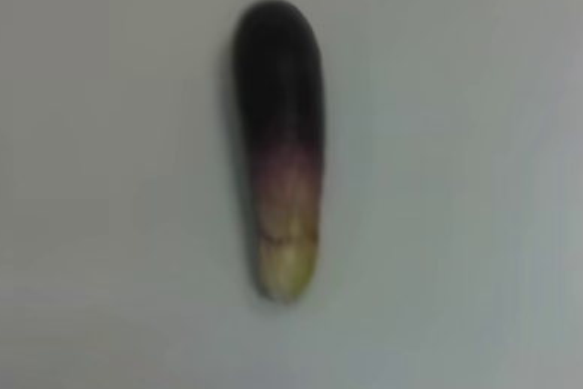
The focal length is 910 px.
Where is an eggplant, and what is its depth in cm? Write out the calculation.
Pixel: (278, 66)
Opposite edges: (270, 0), (300, 295)
Size in pixels = sqrt((300 - 270)^2 + (295 - 0)^2) = 297 px
Real size: about 13.5 cm
Depth = focal length * real size / size in pixels = 910 * 13.5 / 297 = 41.4 cm
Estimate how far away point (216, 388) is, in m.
0.384
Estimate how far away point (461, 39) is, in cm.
46.4
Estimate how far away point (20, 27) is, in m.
0.465
